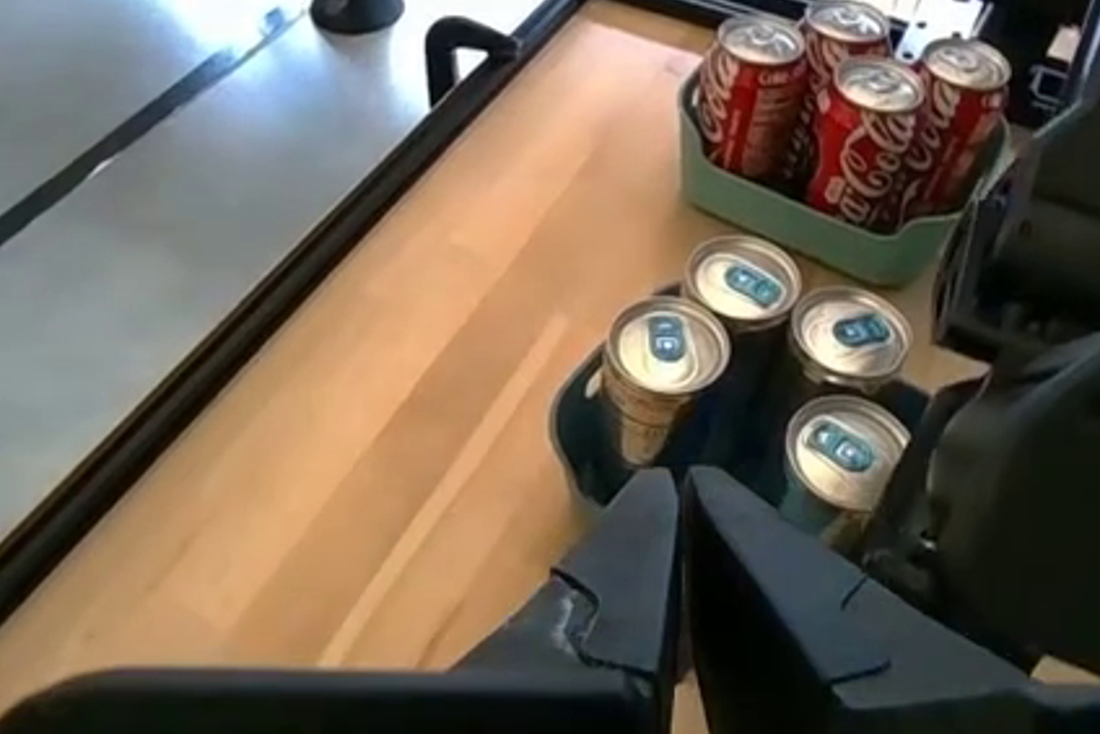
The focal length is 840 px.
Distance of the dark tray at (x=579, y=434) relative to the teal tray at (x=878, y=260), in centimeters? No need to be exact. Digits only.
26
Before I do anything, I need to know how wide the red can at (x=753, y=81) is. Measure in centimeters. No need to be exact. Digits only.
6
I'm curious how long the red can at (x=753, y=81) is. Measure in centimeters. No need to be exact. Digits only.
10
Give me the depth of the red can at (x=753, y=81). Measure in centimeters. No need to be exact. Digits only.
52
